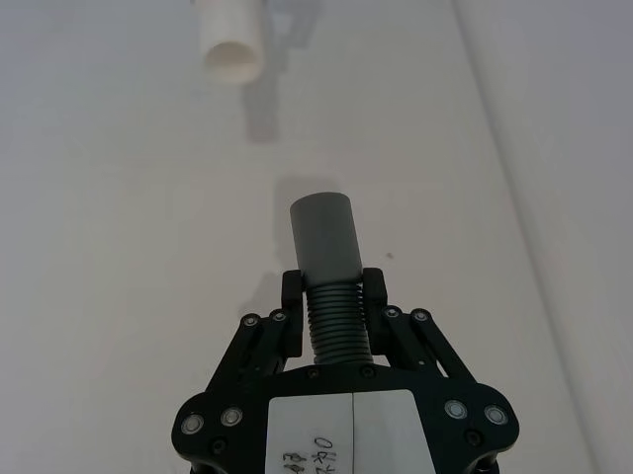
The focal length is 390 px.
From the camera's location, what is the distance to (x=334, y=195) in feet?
0.56

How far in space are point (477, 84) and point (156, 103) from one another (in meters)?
0.27

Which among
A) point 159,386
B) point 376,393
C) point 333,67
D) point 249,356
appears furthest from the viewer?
point 333,67

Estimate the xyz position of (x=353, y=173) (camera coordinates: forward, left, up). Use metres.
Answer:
(0.269, -0.024, 0.044)

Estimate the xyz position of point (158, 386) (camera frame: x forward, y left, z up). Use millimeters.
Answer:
(195, 81, -76)

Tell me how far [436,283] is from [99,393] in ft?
0.68

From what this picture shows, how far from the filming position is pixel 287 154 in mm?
256

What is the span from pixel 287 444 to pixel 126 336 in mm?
136

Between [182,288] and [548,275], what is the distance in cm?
27.4

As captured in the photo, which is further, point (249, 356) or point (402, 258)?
point (402, 258)

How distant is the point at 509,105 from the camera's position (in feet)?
1.12

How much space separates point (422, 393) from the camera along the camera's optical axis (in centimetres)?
10.6

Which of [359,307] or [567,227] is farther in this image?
[567,227]

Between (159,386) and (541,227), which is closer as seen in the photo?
(159,386)

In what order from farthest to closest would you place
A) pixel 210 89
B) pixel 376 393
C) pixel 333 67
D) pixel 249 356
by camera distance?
pixel 333 67 > pixel 210 89 > pixel 249 356 > pixel 376 393

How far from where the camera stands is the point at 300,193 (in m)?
0.25

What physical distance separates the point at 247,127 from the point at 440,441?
0.700 feet

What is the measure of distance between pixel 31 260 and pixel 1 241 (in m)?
0.02

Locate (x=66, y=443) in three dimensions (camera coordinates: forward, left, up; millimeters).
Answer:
(176, 115, -95)

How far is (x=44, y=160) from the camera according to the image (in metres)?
0.21

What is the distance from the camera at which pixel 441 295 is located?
265 millimetres

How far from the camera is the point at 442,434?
9.6cm

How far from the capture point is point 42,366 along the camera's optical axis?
181 millimetres
